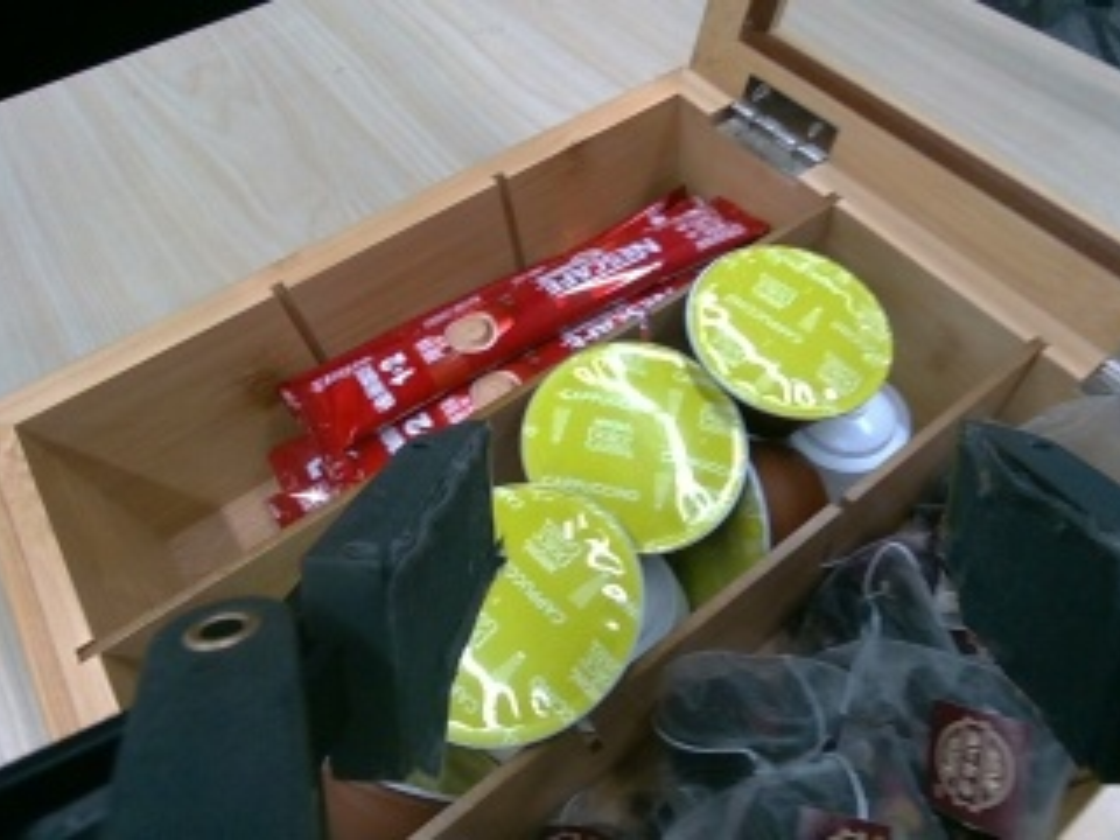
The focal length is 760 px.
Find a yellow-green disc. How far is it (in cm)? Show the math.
Location: (785, 316)
Edge pixels: (717, 259), (858, 400)
Size in the image = sqrt((858 - 717)^2 + (400 - 259)^2) = 199 px
Physical size: about 5.2 cm
Depth = focal length * physical size / size in the image = 760 * 5.2 / 199 = 19.9 cm
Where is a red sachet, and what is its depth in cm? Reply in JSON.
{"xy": [467, 337], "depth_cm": 21.1}
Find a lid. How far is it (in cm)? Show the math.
Location: (631, 428)
Edge pixels: (547, 378), (736, 499)
Size in the image = sqrt((736 - 547)^2 + (499 - 378)^2) = 224 px
Physical size: about 5.3 cm
Depth = focal length * physical size / size in the image = 760 * 5.3 / 224 = 18.0 cm
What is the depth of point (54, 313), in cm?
30.0
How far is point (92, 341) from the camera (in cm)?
29.1
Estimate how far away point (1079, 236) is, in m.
0.186
